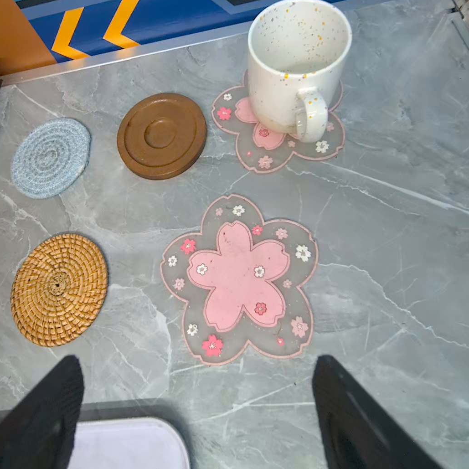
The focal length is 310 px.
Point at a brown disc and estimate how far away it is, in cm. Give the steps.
Position in the image: (162, 129)
Endpoints: (129, 168), (195, 103)
Apparent size = √((195 - 129)² + (168 - 103)²) = 93 px
True size ≈ 10.9 cm
Depth = focal length × true size / apparent size = 310 × 10.9 / 93 = 36.3 cm
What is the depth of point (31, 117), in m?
0.427
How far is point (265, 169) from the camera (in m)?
0.338
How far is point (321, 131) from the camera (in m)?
0.264
